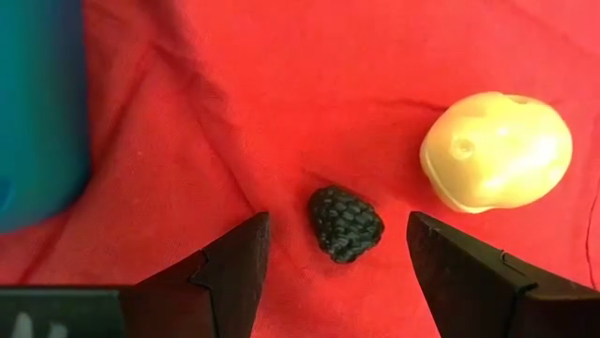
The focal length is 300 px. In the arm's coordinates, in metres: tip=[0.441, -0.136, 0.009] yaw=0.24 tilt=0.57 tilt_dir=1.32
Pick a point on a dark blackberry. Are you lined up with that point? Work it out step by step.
Dark blackberry: pixel (346, 222)
Spot straight below the gripper: (328, 225)
Offset right in the picture ≈ 0.006 m
Offset up in the picture ≈ 0.001 m
Picture right, in the arm's axes = (cos(yaw), sin(yaw)) = (cos(0.24), sin(0.24)) = (0.971, 0.238)
Picture up, in the arm's axes = (-sin(yaw), cos(yaw)) = (-0.238, 0.971)
Move = offset right * picture right + offset up * picture up = 0.006 * (0.971, 0.238) + 0.001 * (-0.238, 0.971) = (0.006, 0.002) m
New position = tip + move = (0.441, -0.136) + (0.006, 0.002) = (0.447, -0.134) m
Length of the move = sqrt(0.006^2 + 0.002^2) = 0.006 m
Lined up (within 0.02 m)? 0.006 < 0.02, so yes
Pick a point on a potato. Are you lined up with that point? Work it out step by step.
Potato: pixel (496, 151)
Spot straight below the gripper: (328, 225)
Offset right in the picture ≈ 0.051 m
Offset up in the picture ≈ 0.025 m
Picture right, in the arm's axes = (cos(yaw), sin(yaw)) = (cos(0.24), sin(0.24)) = (0.971, 0.238)
Picture up, in the arm's axes = (-sin(yaw), cos(yaw)) = (-0.238, 0.971)
Move = offset right * picture right + offset up * picture up = 0.051 * (0.971, 0.238) + 0.025 * (-0.238, 0.971) = (0.044, 0.036) m
New position = tip + move = (0.441, -0.136) + (0.044, 0.036) = (0.485, -0.100) m
Length of the move = sqrt(0.044^2 + 0.036^2) = 0.057 m
Lined up (within 0.02 m)? 0.057 >= 0.02, so no
